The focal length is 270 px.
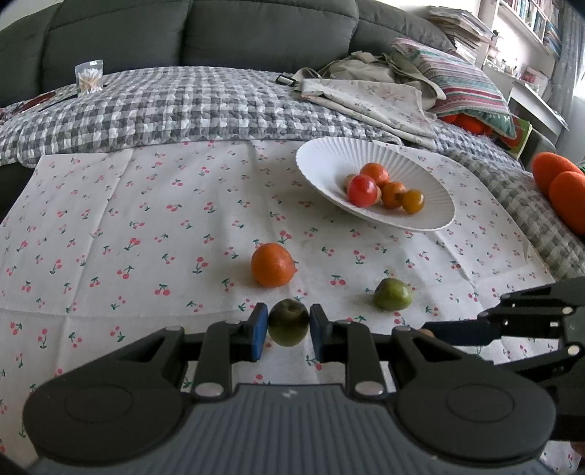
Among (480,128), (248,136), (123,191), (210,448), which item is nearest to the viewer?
(210,448)

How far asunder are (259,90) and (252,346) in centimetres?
52.0

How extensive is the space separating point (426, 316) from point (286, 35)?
0.909m

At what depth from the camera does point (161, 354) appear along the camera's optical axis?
7.6 cm

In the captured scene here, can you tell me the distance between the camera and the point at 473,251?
307 mm

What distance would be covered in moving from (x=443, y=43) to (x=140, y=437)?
1407 millimetres

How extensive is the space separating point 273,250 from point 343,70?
693 millimetres

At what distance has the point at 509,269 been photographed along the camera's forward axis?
11.17 inches

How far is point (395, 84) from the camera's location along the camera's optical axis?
0.568 meters

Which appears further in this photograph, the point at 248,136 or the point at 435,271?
the point at 248,136

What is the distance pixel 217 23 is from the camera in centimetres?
65.5

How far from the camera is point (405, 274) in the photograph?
0.257 m

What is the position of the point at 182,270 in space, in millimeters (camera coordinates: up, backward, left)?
(-22, -225, 93)

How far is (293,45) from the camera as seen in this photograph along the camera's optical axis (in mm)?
723

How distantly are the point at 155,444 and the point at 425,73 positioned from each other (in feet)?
2.895

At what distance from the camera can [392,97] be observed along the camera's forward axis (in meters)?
0.571

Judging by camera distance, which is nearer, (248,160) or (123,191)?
(123,191)

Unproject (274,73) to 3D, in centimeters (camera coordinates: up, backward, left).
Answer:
(55.4, -75.1, 4.8)

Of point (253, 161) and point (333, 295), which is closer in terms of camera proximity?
point (333, 295)

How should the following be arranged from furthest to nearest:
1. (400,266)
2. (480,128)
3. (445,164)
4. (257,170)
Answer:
(480,128), (445,164), (257,170), (400,266)

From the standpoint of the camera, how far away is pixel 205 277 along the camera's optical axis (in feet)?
0.734

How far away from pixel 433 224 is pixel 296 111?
1.014 ft

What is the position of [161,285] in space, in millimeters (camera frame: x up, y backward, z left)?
(-34, -210, 107)
